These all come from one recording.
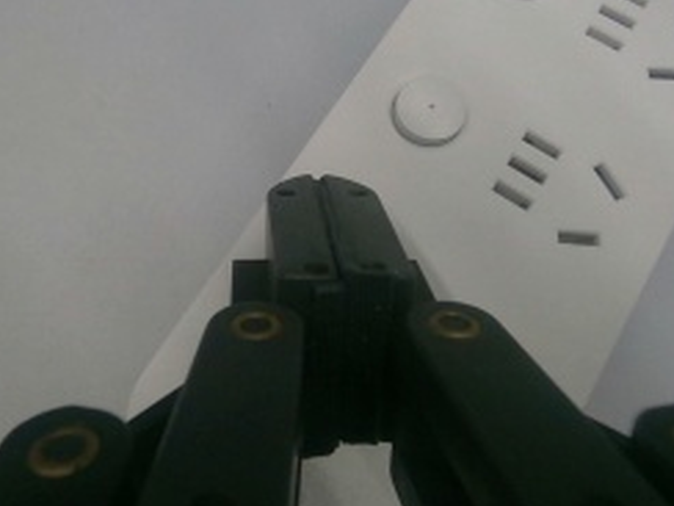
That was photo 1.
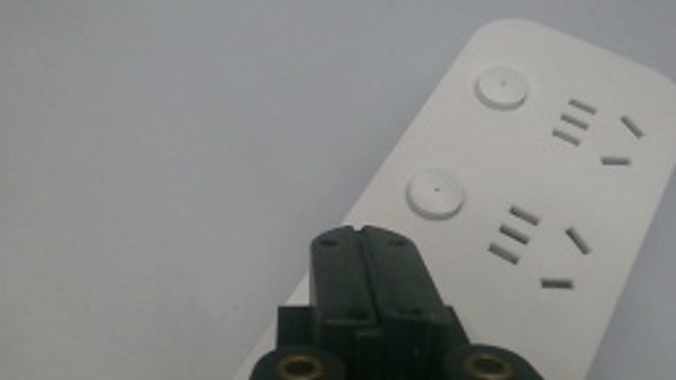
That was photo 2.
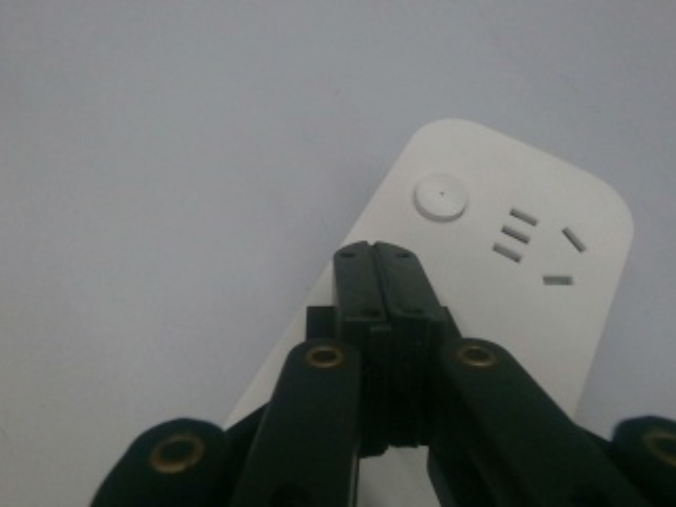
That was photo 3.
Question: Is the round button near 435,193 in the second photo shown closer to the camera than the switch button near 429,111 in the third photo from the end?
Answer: no

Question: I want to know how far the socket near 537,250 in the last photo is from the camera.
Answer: 12.2 cm

